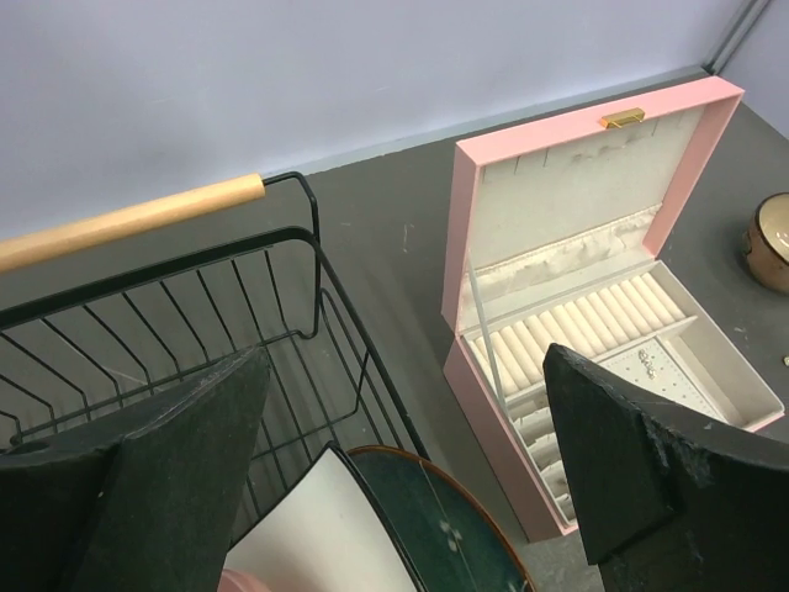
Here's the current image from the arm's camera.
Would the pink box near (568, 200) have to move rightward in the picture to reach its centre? no
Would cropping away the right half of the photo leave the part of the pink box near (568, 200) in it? no
